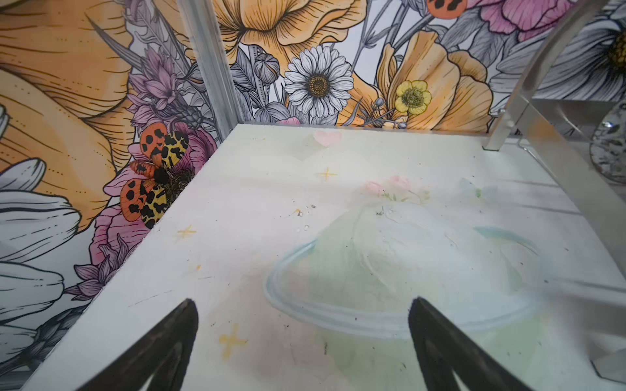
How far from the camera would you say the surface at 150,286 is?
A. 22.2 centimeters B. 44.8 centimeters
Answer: A
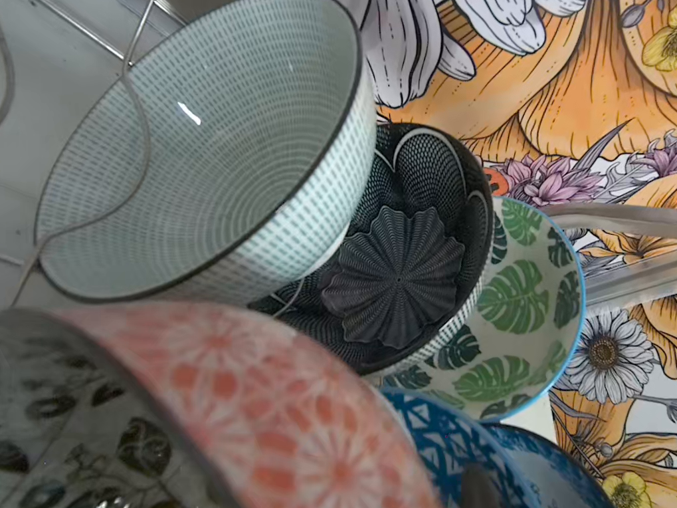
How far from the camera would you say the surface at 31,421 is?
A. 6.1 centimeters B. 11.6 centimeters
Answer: B
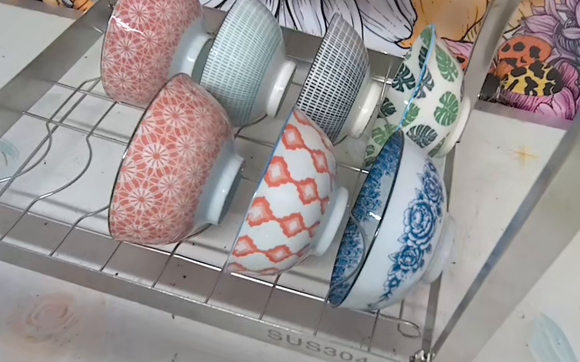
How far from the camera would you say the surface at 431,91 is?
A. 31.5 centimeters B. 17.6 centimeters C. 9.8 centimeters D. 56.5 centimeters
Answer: A
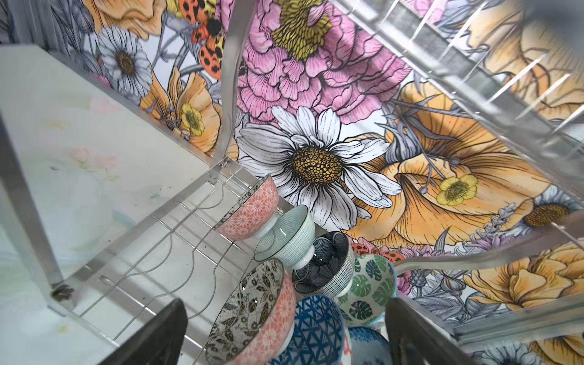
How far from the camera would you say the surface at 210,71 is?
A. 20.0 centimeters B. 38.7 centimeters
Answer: B
